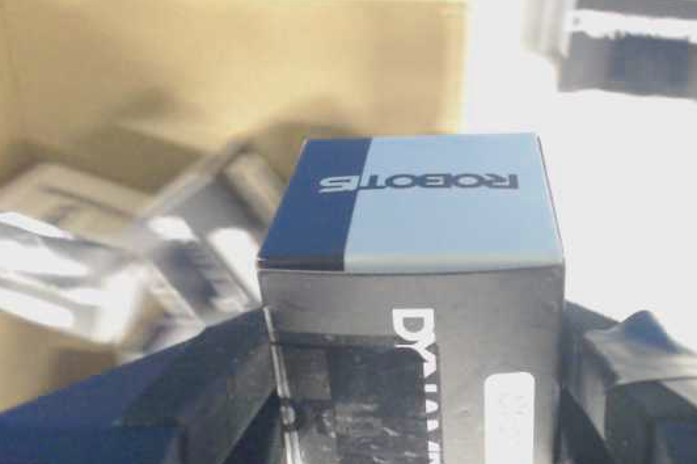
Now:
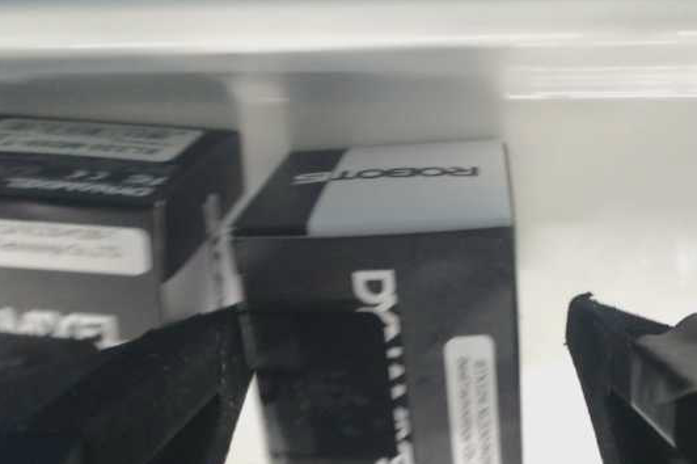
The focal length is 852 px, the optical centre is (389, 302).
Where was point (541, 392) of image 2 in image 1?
out of view
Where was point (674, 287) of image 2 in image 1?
out of view
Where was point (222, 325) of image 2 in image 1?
on the gripper
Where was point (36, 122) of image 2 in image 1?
out of view
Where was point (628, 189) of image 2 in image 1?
out of view
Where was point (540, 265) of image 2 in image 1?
out of view
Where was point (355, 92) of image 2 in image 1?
out of view
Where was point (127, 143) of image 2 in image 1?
out of view
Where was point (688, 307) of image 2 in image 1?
out of view
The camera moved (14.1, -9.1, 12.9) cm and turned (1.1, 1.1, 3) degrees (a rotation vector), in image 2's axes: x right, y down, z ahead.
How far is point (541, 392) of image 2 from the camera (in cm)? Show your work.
In image 1: out of view, so can't triangulate
Depth: about 20.2 cm
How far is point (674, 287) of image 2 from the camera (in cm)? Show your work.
In image 1: out of view, so can't triangulate
Depth: about 18.8 cm
